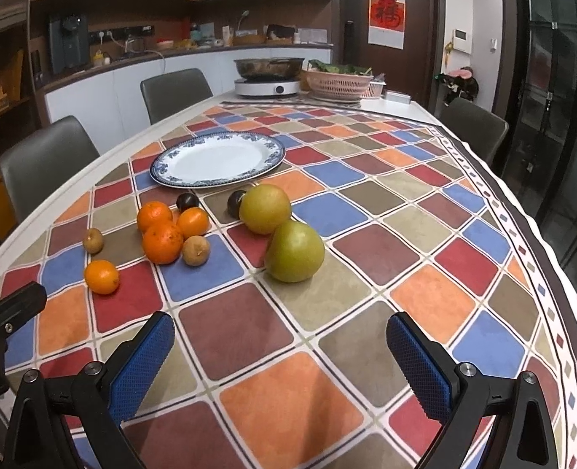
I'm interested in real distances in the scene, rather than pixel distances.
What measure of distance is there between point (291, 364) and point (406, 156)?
16.71 inches

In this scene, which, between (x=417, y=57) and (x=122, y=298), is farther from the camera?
(x=417, y=57)

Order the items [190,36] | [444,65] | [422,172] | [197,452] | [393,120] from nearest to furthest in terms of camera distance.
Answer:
[197,452], [422,172], [393,120], [444,65], [190,36]

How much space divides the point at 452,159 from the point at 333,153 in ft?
0.917

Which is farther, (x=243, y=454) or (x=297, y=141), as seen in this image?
(x=297, y=141)

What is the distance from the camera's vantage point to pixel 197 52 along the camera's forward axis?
1.401m

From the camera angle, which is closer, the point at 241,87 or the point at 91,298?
the point at 91,298

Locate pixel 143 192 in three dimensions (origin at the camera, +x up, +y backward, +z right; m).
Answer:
(0.062, -0.329, -0.208)

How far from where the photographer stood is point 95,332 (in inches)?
6.31

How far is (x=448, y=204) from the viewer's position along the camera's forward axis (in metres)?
0.316

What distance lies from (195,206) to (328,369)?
216 millimetres

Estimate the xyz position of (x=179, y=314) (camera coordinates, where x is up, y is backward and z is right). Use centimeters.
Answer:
(-6.3, -18.4, -8.5)

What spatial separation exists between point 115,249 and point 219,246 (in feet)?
0.397

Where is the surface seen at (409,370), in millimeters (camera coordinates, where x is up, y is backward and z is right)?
(-52, -82, 47)

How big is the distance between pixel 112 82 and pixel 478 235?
1374 mm

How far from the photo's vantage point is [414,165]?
1.346 ft

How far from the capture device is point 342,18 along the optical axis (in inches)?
64.96

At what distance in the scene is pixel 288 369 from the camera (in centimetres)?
15.5

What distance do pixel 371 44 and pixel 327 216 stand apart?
7.795 ft

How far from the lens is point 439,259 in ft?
0.769

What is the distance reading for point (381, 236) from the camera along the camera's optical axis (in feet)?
0.853

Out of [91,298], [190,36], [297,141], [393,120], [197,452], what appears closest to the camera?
[197,452]

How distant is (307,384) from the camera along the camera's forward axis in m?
0.146
